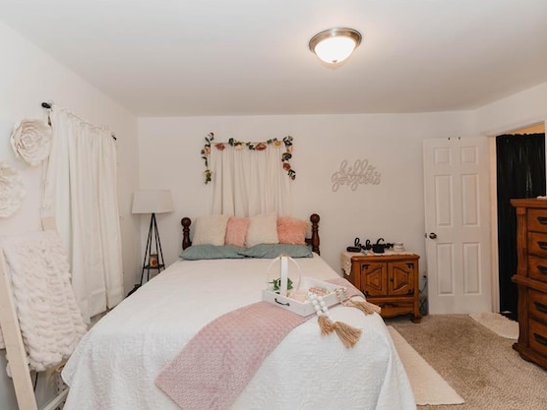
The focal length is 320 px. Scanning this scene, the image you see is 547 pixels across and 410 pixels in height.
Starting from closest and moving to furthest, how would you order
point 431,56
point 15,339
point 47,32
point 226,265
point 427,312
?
point 15,339, point 47,32, point 431,56, point 226,265, point 427,312

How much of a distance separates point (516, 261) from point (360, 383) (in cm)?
329

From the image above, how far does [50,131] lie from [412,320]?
12.4 feet

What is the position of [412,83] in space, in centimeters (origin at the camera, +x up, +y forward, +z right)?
(110, 294, 125)

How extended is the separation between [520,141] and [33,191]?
4.80 m

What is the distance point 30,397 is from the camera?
1.60 metres

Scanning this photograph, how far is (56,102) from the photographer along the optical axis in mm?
2218

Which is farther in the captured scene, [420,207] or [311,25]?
[420,207]

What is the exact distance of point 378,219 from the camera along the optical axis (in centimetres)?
406

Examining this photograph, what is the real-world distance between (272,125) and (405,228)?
2116mm

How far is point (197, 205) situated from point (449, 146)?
3.08 metres

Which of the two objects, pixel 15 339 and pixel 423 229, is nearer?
pixel 15 339

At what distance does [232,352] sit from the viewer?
156 centimetres

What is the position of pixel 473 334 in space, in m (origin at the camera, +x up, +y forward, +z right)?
(-1.27, 3.21, 1.95)

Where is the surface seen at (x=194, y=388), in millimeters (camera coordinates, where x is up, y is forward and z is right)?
(-896, 1533, -387)

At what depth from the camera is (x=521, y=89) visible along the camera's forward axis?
10.7ft

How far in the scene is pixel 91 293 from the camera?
240cm

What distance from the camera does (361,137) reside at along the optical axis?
4.04m

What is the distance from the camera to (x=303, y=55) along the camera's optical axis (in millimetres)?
2283

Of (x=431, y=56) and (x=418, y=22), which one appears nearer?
(x=418, y=22)

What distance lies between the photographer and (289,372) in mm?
1585

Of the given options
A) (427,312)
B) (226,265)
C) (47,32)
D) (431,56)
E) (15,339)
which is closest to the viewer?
(15,339)

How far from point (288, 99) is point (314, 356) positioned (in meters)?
2.52
